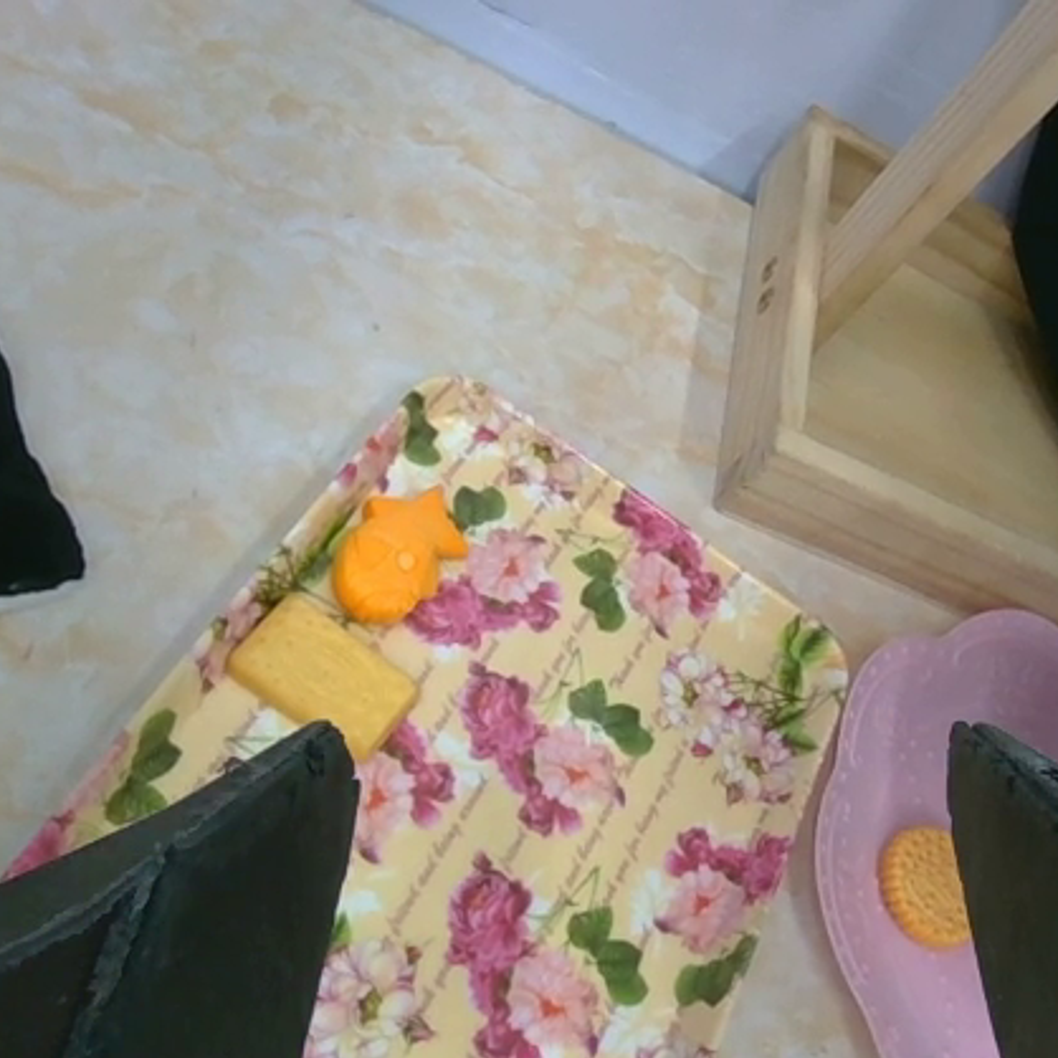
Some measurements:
the orange fish pastry @ (x=388, y=568) to the yellow biscuit @ (x=304, y=664) dist (centimetres) = 4.4
the yellow biscuit @ (x=304, y=664) length estimate (centimetres) = 5.5
the yellow biscuit @ (x=304, y=664) distance from viewpoint (centimetres) = 36.1
the orange fish pastry @ (x=388, y=568) real width (centimetres) = 3.4
the yellow biscuit @ (x=304, y=664) real width (centimetres) = 3.5
the orange fish pastry @ (x=388, y=568) depth value (centimetres) = 38.1
lens-to-floral-print tray distance (centimetres) = 39.8
